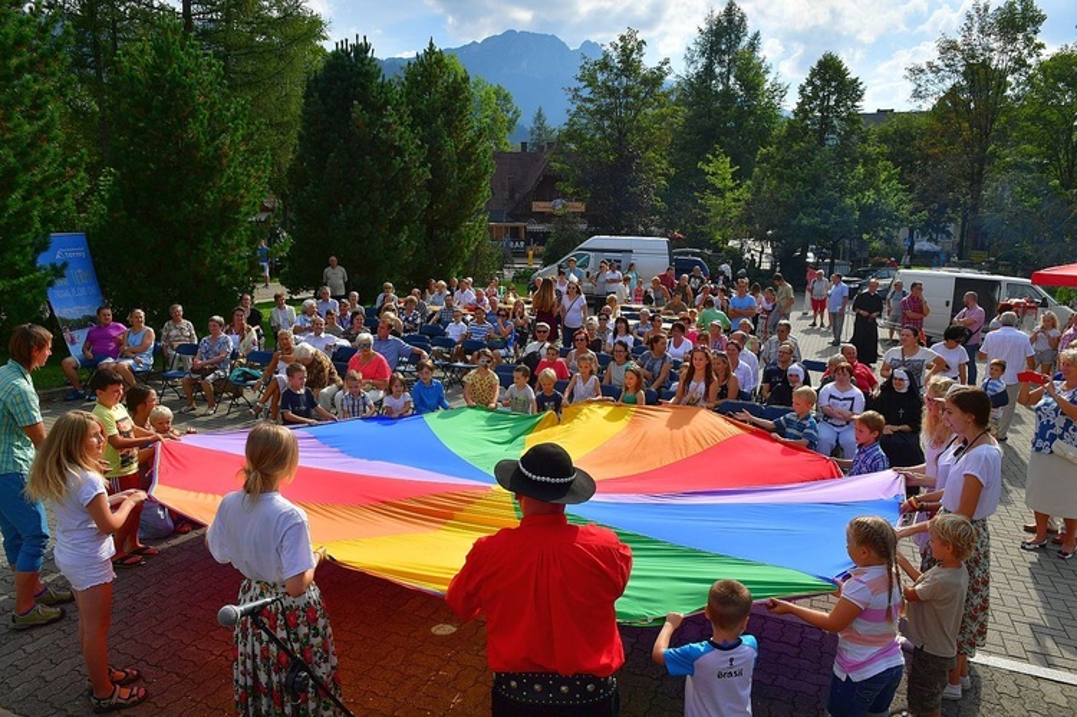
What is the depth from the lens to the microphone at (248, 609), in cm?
265.3
